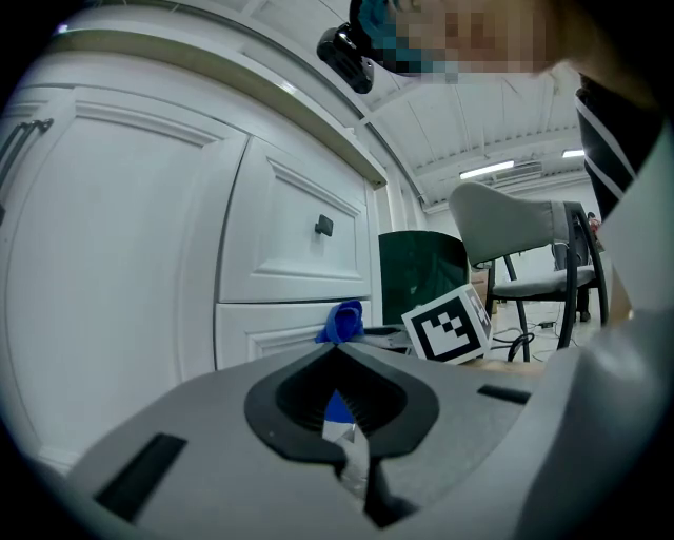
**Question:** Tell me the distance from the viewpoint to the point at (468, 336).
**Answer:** Depth: 11.4 centimeters.

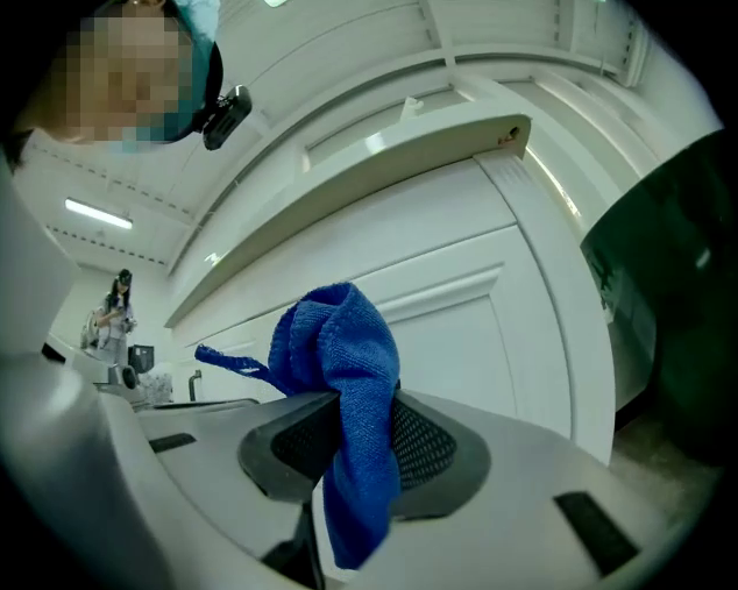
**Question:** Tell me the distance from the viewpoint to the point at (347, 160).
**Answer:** Depth: 16.0 centimeters.

